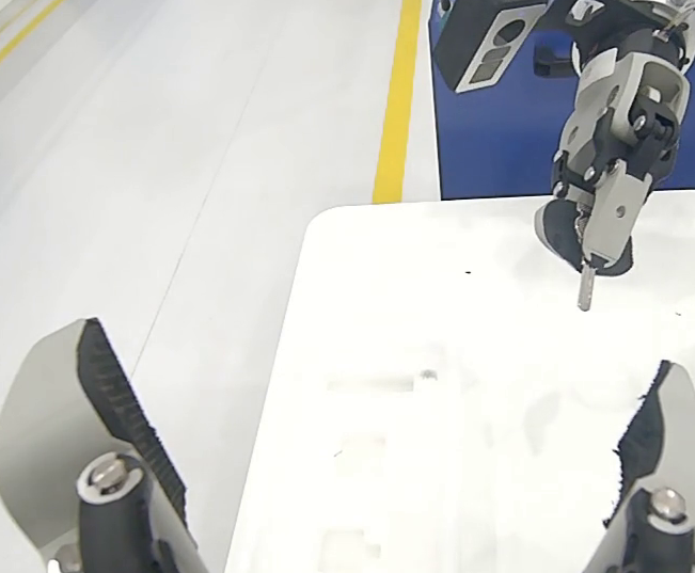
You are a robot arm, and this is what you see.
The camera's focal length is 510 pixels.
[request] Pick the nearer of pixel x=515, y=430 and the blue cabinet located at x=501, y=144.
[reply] Pixel x=515, y=430 is closer.
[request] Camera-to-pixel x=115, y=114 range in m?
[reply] About 2.465 meters from the camera.
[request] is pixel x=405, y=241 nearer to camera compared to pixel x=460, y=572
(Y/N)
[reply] N
